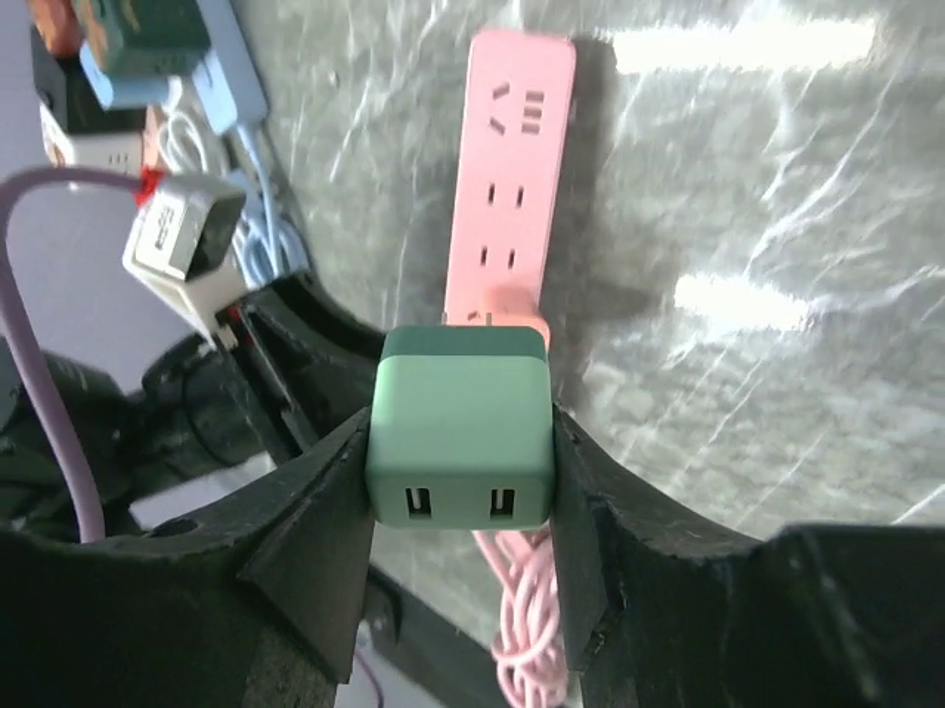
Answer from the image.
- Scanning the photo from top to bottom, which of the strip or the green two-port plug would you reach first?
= the strip
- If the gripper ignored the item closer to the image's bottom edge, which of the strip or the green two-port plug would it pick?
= the strip
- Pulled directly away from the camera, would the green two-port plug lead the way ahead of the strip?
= no
